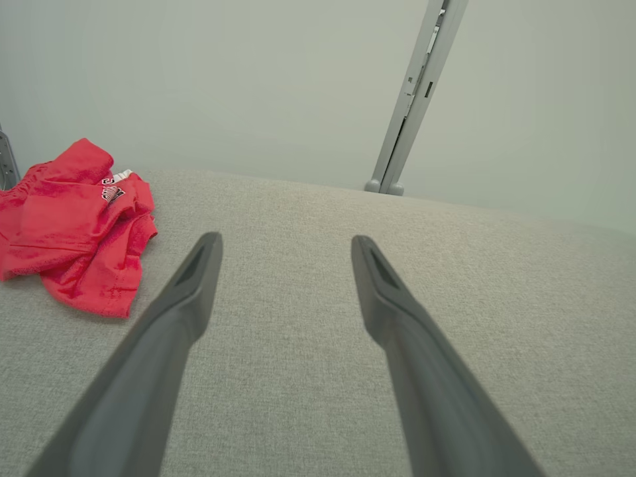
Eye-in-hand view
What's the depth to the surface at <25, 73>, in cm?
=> 62.4 centimeters
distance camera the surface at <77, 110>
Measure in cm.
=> 69.0 centimeters
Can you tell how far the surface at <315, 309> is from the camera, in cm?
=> 29.1 centimeters
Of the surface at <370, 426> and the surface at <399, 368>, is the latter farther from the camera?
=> no
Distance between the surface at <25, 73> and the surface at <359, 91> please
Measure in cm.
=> 77.0 centimeters
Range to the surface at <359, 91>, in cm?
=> 75.3 centimeters
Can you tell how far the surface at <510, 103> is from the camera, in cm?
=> 80.0 centimeters
